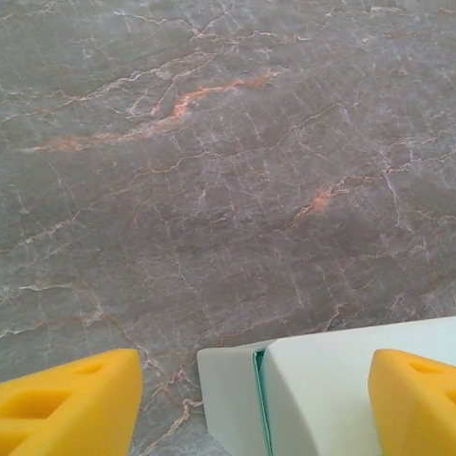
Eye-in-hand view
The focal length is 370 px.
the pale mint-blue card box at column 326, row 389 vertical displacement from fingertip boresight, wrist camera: down: 1.2 cm
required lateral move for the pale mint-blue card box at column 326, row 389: right
